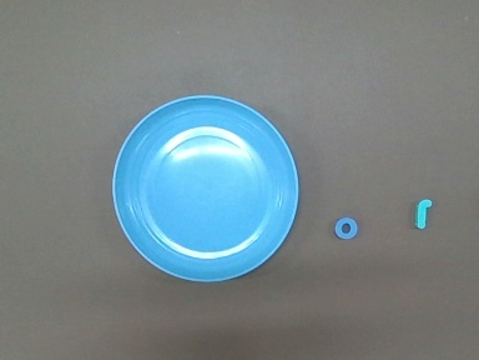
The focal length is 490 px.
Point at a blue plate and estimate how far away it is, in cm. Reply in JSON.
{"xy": [206, 185], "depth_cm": 53.3}
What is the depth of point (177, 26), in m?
0.511
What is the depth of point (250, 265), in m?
0.531
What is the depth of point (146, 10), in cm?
50.8
